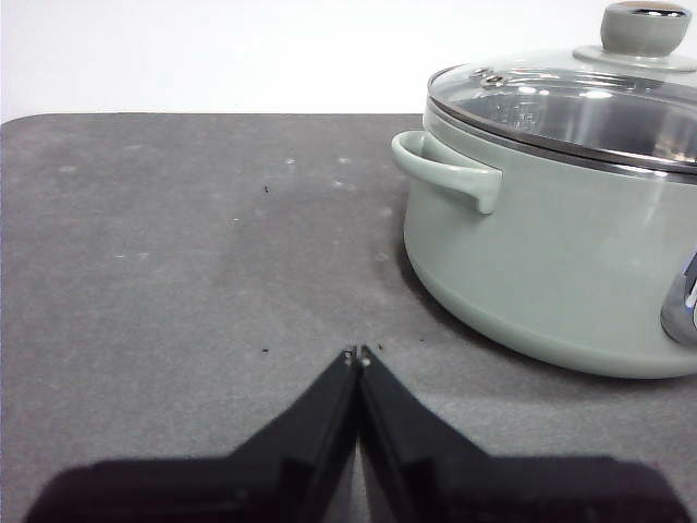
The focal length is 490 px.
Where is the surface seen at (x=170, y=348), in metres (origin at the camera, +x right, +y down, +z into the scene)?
(-0.113, 0.052, 0.302)

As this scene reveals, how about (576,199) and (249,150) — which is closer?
(576,199)

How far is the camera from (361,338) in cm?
31.7

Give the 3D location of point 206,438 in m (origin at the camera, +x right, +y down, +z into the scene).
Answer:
(-0.075, 0.088, 0.249)

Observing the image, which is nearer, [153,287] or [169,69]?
[153,287]

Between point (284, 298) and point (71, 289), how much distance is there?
0.147 m

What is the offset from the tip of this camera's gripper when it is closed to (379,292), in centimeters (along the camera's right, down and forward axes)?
(1.7, -0.5, 22.7)

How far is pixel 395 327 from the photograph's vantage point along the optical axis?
32.8cm

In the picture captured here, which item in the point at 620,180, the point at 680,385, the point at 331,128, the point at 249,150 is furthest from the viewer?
the point at 331,128

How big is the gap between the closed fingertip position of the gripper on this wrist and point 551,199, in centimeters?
15.3

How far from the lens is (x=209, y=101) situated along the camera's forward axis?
731 millimetres

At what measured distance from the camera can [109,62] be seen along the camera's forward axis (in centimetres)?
67.9

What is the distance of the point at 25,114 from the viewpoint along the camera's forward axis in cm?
69.1

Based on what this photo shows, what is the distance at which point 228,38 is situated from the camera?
2.259 feet

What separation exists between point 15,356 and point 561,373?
0.321 metres

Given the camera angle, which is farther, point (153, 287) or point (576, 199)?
point (153, 287)

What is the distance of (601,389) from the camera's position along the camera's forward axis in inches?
11.32

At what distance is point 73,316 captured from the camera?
32.2 centimetres

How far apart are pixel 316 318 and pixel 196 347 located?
0.078 metres

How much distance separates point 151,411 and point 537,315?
21.1 cm

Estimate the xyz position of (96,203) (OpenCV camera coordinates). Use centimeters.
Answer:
(-24.1, -5.4, 45.9)

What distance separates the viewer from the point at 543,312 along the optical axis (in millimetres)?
265

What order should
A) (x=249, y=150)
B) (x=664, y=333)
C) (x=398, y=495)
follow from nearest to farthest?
1. (x=398, y=495)
2. (x=664, y=333)
3. (x=249, y=150)

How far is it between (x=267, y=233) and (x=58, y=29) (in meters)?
0.474

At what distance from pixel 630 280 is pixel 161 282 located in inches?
11.69

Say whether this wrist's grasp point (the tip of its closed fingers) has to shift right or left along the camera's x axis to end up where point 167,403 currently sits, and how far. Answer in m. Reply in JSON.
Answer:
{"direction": "left", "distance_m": 0.101}

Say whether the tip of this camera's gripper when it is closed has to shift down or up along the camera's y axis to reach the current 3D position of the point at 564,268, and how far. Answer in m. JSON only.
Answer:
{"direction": "up", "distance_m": 0.024}
